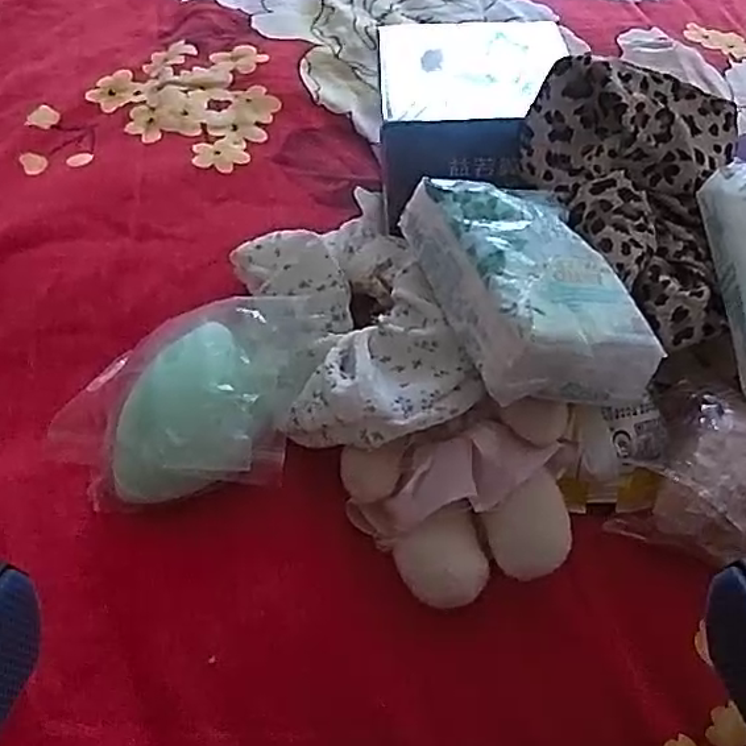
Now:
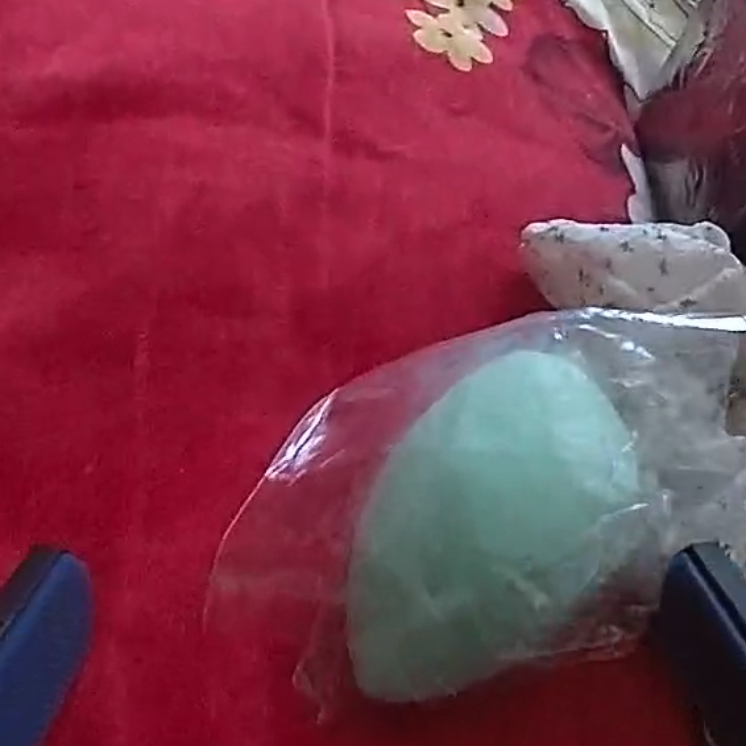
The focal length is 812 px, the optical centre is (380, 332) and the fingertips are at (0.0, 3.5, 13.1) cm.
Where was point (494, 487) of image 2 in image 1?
[165, 390]
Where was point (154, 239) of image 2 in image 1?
[36, 305]
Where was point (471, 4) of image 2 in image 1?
[242, 127]
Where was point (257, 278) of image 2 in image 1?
[90, 314]
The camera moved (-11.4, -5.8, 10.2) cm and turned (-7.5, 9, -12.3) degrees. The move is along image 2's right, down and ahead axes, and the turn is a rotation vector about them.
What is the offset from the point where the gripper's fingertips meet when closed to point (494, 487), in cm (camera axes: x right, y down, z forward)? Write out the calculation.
Match in image 1: (165, 390)
Lens distortion: small
Without the rotation = (165, 390) rotated by (7.5, -9, 12.3) degrees = (25, 220)
Disparity in x = 25 - 494 = -469 px
Pixels from centre = 25 - 380 = -355 px
Depth = (focal length · move right - pixels from centre · move ahead) / disparity = (812 · (-11.4) - (-355) · 10.2) / (-469) = (-9256.8 - (-3621)) / (-469) = -5635.8 / (-469) = 12.0 cm
Right of the camera = (x - centre x) · depth / focal length = (494 - 380) · 12.0 / 812 = 1.7 cm
Down from the camera = (y - centre y) · depth / focal length = (487 - 332) · 12.0 / 812 = 2.3 cm
Offset = (right, down, depth) - fingertips = (1.7, 2.3, 12.0) - (0.0, 3.5, 13.1) = (1.7, -1.2, -1.1) cm
Is that point where the fingertips would close? maybe
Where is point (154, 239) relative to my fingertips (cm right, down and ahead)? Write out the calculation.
Match in image 1: (36, 305)
Lens distortion: too large to triangulate
Estimated depth ≈ 14.4 cm
Right of the camera = (x - centre x) · depth / focal length = (154 - 380) · 14.4 / 812 = -4.0 cm
Down from the camera = (y - centre y) · depth / focal length = (239 - 332) · 14.4 / 812 = -1.6 cm
Offset = (right, down, depth) - fingertips = (-4.0, -1.6, 14.4) - (0.0, 3.5, 13.1) = (-4.0, -5.1, 1.3) cm
Is that point where the fingertips would close? no
